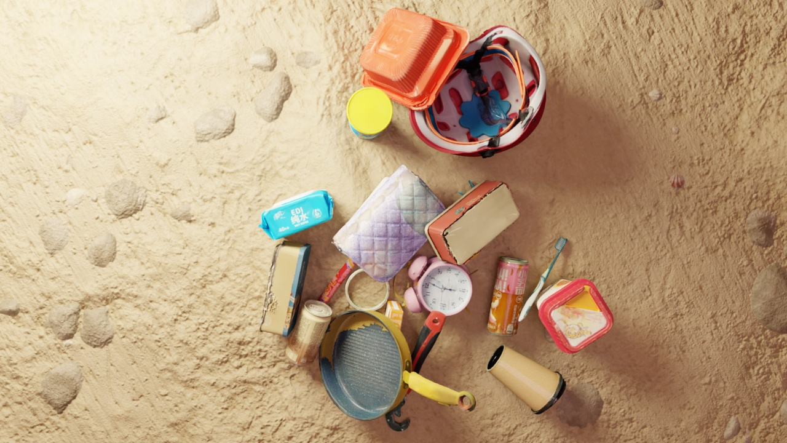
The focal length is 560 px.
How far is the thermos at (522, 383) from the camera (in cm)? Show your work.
Edge pixels: (497, 348), (556, 401)
Physical size parallel to the image plane ≈ 15.5 cm
Size in pixels = √((556 - 497)² + (401 - 348)²) = 79 px
Depth = focal length · physical size / size in pixels = 560 · 15.5 / 79 = 109.9 cm
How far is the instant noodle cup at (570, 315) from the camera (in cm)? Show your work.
Edge pixels: (555, 283), (592, 342)
Physical size parallel to the image plane ≈ 13.2 cm
Size in pixels = √((592 - 555)² + (342 - 283)²) = 70 px
Depth = focal length · physical size / size in pixels = 560 · 13.2 / 70 = 105.6 cm
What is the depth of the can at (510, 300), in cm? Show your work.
Edge pixels: (515, 257), (502, 335)
Physical size parallel to the image plane ≈ 15.2 cm
Size in pixels = √((515 - 502)² + (335 - 257)²) = 79 px
Depth = focal length · physical size / size in pixels = 560 · 15.2 / 79 = 107.7 cm
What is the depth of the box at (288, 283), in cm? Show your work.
Edge pixels: (293, 242), (274, 334)
Physical size parallel to the image plane ≈ 17.3 cm
Size in pixels = √((293 - 274)² + (334 - 242)²) = 94 px
Depth = focal length · physical size / size in pixels = 560 · 17.3 / 94 = 103.1 cm
